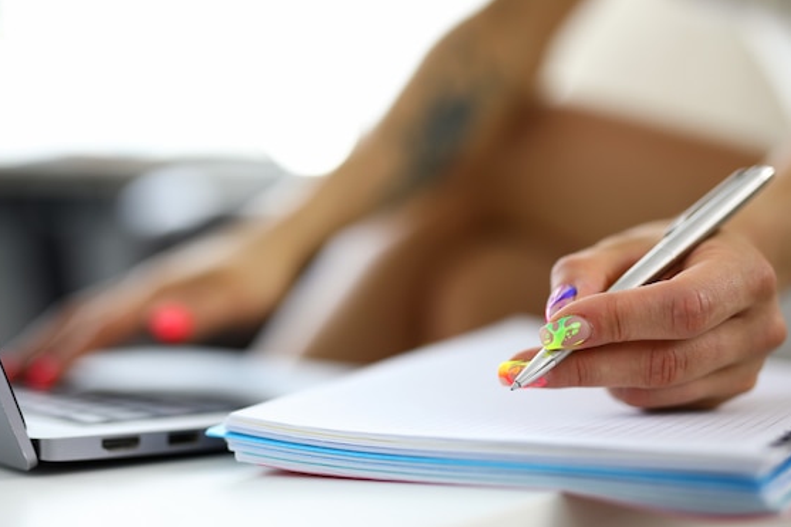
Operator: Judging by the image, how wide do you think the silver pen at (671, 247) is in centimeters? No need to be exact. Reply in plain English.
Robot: My estimate is 1 centimeter.
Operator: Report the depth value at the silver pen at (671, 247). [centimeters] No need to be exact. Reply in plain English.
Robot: Looks like 52 centimeters.
